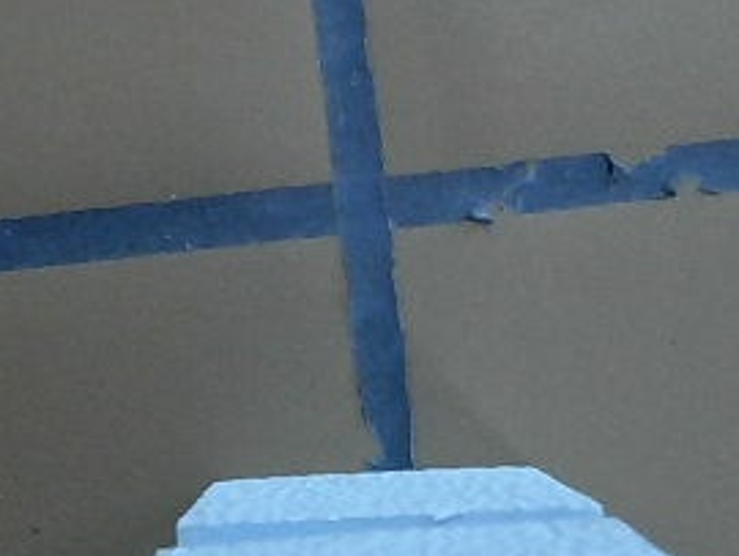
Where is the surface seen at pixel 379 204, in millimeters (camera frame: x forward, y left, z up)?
(237, -2, 14)

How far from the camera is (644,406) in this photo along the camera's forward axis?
238 millimetres

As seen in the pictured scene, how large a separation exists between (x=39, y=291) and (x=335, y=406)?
0.059 meters

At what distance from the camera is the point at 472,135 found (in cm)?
23.9

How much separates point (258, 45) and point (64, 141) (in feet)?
0.133

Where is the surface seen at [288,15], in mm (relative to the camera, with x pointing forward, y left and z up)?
(238, 15, 50)

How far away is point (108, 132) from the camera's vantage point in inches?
9.28

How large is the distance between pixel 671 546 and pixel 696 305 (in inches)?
1.75

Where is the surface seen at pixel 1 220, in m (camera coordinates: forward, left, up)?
(0.234, 0.068, 0.011)

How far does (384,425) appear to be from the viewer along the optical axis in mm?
236

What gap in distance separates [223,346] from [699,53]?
0.105m

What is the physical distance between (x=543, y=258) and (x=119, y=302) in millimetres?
79

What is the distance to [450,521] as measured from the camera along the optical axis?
0.208m

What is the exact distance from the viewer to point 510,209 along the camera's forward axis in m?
0.238

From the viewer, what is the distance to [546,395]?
237 millimetres

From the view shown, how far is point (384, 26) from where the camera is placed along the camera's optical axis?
23.9 centimetres

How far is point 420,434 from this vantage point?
236 millimetres
